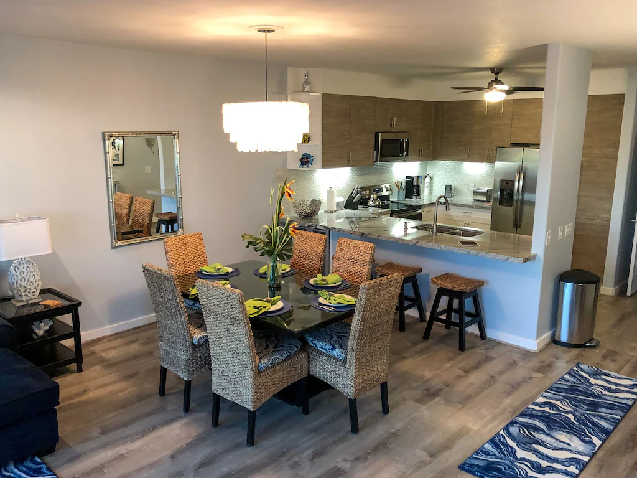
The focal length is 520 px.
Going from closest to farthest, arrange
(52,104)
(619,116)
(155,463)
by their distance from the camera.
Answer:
(155,463) → (52,104) → (619,116)

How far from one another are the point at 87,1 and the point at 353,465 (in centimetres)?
291

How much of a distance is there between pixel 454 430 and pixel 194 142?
360cm

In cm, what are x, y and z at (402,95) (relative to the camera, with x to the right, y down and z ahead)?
(115, -196, 712)

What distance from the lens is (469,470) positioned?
2.94 m

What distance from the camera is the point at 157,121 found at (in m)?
4.94

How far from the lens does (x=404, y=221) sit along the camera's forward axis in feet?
18.3

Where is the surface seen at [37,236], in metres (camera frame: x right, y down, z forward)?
(-2.09, -0.02, 3.87)

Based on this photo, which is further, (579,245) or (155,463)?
(579,245)

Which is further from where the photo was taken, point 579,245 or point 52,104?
point 579,245

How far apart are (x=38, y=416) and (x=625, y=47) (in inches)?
194

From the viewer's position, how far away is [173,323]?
3391 millimetres

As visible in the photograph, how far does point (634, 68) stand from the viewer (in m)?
5.59

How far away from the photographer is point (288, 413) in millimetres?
3562

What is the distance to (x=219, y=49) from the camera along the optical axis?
4.50 meters

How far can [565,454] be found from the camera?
3.12 meters

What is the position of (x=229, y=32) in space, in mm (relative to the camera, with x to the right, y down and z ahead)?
(-618, -1431, 3607)

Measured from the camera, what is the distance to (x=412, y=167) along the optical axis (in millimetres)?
7973

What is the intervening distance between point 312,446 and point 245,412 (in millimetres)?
604

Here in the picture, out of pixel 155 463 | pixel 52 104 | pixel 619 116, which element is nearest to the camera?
pixel 155 463

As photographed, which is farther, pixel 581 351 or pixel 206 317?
pixel 581 351

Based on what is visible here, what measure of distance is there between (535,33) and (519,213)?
134 inches

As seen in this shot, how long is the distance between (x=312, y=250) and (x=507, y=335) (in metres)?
1.97
